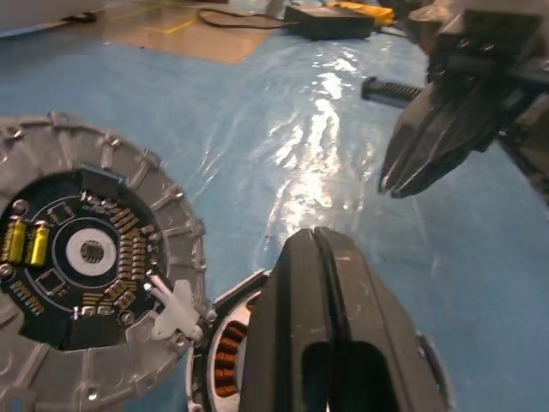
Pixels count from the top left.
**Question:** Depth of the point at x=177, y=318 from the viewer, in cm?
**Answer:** 11.5cm

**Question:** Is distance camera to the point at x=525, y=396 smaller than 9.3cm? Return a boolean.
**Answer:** false

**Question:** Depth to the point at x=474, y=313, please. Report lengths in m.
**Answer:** 0.192m

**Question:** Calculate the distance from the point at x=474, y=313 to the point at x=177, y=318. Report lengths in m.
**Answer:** 0.169m

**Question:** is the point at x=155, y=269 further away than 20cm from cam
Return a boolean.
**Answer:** false

